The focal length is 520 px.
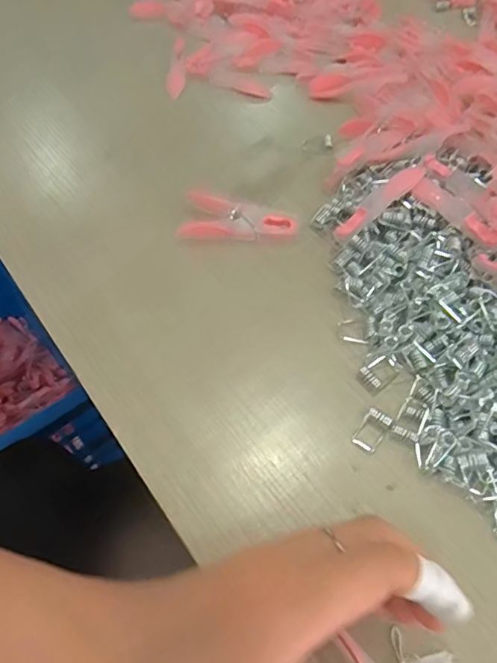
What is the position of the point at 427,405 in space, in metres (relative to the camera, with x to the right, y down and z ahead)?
(0.096, 0.040, 0.278)

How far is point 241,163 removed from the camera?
0.39 metres

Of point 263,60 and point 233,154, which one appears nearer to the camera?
point 233,154

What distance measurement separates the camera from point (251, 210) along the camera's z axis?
34.6cm

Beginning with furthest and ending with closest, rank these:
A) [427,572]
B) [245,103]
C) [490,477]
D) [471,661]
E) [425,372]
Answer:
[245,103] > [425,372] > [490,477] > [471,661] > [427,572]

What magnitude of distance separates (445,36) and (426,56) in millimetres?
40

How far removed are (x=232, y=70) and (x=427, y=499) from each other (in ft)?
1.23

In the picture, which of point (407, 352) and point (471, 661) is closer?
point (471, 661)

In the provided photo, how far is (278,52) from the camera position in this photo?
46.0 cm

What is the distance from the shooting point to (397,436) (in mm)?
275

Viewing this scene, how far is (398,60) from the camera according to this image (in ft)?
1.47

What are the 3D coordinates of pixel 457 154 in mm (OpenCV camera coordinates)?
(148, -126, 370)

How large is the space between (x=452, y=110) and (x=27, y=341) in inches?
34.55

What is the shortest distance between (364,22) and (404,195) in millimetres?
246

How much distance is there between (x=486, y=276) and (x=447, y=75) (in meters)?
0.22

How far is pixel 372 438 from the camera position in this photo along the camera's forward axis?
0.27m

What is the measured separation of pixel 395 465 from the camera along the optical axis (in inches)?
10.49

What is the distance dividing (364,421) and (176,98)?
1.021 feet

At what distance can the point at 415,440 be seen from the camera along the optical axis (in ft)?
0.89

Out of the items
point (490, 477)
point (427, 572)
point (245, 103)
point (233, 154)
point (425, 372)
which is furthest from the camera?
point (245, 103)

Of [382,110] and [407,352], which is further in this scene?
[382,110]

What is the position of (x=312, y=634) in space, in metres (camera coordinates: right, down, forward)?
(0.020, 0.097, 0.167)

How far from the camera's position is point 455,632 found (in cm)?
22.6
